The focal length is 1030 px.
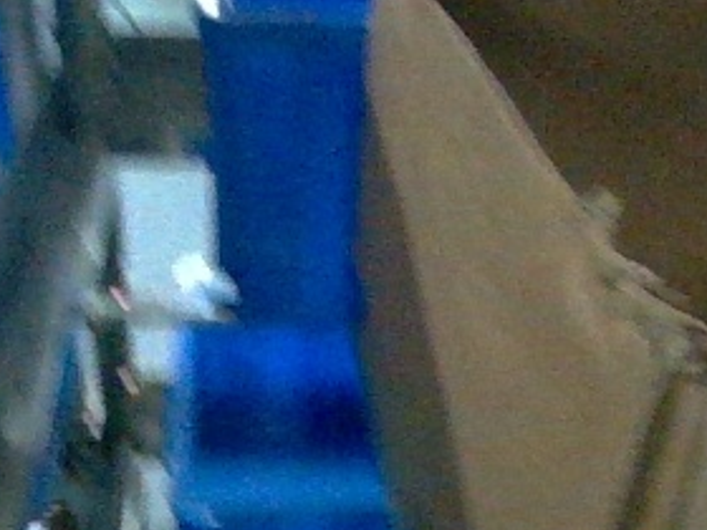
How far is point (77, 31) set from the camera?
0.80 meters

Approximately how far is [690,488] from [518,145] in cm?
10.6

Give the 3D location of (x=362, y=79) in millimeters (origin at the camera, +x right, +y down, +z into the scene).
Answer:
(4, -90, 506)

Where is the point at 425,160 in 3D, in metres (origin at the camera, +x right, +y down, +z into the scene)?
(0.025, -0.036, 0.359)

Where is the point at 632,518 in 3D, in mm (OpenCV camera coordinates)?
(50, 45, 181)

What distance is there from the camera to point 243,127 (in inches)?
21.46

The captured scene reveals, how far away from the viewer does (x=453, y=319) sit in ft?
1.02

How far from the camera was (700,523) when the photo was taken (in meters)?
0.17

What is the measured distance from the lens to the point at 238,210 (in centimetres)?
58.1

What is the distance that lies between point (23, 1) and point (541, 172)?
61.5cm

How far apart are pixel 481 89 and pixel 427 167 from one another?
7.3 centimetres

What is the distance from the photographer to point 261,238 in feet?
1.94

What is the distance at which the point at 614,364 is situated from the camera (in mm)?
188

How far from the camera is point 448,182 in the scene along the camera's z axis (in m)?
0.32

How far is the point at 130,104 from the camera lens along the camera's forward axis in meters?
0.83
